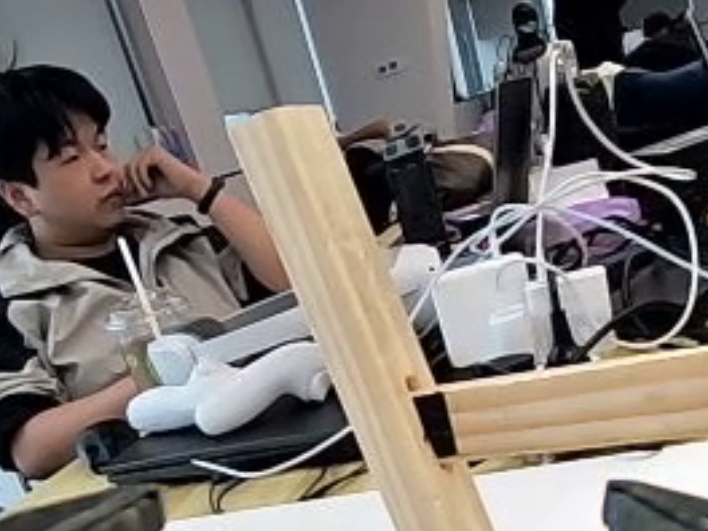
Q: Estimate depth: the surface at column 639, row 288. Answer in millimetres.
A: 678 mm
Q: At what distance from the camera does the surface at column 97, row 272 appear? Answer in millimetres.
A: 1236 mm
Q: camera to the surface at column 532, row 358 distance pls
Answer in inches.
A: 23.4 in
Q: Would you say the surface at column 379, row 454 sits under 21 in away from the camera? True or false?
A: true
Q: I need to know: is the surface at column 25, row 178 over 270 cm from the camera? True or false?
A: false
